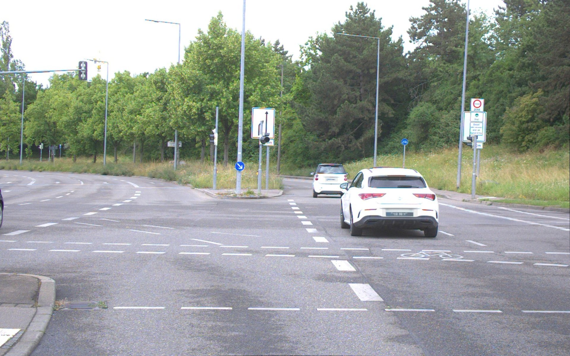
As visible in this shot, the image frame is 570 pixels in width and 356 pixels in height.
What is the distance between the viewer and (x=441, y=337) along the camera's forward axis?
8.82m

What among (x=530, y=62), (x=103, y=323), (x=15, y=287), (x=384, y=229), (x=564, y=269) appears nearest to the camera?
(x=103, y=323)

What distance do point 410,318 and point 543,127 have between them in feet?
209

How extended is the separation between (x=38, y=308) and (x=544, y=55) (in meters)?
64.9

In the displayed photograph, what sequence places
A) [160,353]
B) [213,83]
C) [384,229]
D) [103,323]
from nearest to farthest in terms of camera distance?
[160,353] → [103,323] → [384,229] → [213,83]

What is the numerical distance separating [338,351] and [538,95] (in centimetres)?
6704

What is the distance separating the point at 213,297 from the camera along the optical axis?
11.2 metres

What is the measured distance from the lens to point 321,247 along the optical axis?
18201 mm

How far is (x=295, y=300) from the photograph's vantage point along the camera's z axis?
11.0 metres

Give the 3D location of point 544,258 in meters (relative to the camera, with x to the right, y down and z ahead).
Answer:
(4.28, 1.37, 16.62)

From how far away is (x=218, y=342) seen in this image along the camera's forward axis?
331 inches

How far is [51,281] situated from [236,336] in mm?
3397

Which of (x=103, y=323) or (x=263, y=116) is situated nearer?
(x=103, y=323)

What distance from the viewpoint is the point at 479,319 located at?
9847 mm

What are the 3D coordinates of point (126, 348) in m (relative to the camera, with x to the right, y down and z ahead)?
(-1.27, 1.40, 8.22)

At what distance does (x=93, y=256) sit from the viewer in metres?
15.6

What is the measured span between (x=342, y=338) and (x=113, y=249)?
8.80m

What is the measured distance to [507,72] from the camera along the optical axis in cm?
7971

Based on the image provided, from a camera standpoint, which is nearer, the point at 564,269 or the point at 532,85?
the point at 564,269

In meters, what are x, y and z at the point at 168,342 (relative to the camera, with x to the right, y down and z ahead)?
(-0.96, 1.40, 8.49)

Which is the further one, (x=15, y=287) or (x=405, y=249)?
(x=405, y=249)

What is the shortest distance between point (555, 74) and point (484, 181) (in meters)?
21.2

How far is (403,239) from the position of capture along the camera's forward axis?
20.8 metres
